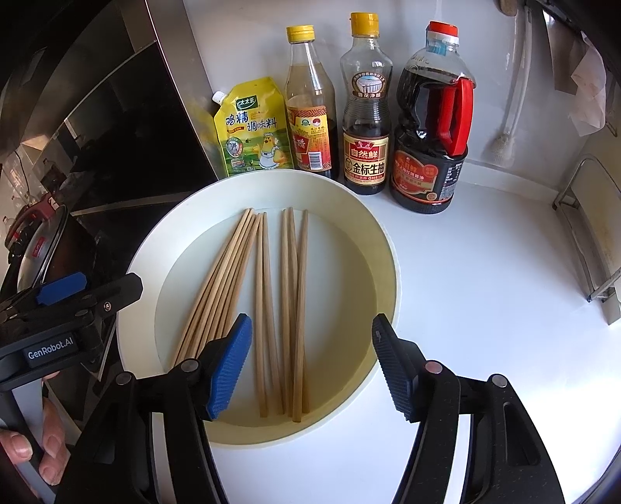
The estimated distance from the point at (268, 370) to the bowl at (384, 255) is 5.8 inches.
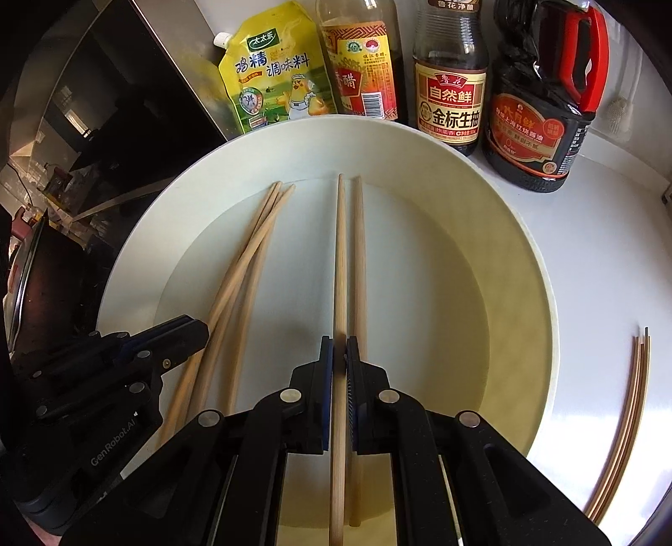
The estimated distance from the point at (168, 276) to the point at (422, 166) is 8.9 inches.
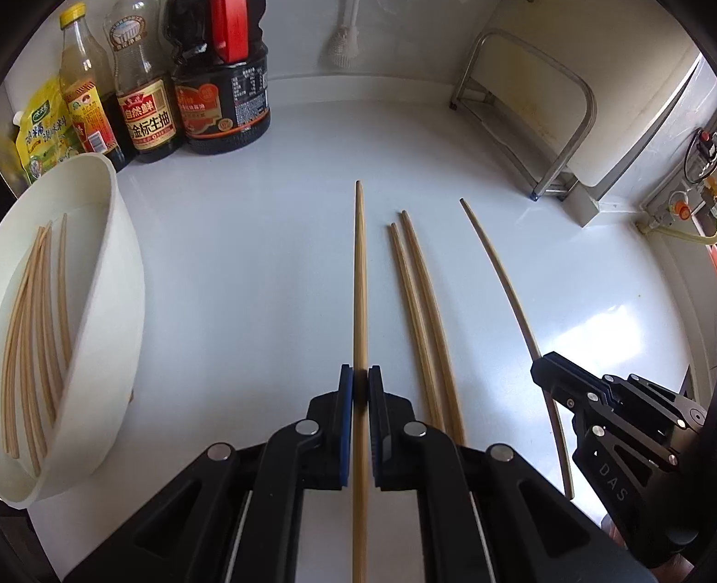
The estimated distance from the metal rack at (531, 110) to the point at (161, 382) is 17.6 inches.
